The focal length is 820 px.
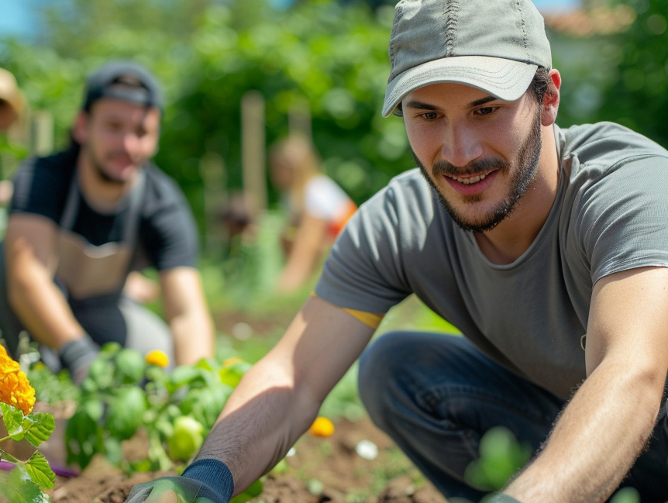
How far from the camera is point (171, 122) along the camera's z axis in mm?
10934

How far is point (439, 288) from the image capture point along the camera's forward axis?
82.9 inches

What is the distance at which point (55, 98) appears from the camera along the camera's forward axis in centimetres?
1083

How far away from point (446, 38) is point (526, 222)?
1.59 ft

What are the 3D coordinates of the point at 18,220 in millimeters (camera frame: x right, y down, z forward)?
(-1271, -124, 3342)

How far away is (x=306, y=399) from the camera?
1913 mm

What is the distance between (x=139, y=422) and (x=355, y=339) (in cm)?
62

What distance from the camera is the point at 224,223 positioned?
8.92m

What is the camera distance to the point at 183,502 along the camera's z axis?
1.46 m

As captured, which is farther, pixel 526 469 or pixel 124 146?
pixel 124 146

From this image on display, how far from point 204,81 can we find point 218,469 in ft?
31.6

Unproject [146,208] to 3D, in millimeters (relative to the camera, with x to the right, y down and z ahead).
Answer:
(-805, -182, 3570)

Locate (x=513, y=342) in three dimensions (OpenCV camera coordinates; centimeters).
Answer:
(45, 23, 204)

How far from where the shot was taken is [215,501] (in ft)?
5.03

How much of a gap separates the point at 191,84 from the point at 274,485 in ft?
30.0

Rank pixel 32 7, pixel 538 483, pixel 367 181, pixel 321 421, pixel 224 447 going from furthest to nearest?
pixel 32 7, pixel 367 181, pixel 321 421, pixel 224 447, pixel 538 483

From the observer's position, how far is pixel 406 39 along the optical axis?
5.92 ft

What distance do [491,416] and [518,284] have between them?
0.49 meters

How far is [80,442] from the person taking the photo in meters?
2.14

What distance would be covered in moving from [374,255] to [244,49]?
8688mm

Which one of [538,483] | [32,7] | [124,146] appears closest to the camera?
[538,483]

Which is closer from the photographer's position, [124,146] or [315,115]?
[124,146]

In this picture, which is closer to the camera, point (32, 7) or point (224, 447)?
point (224, 447)
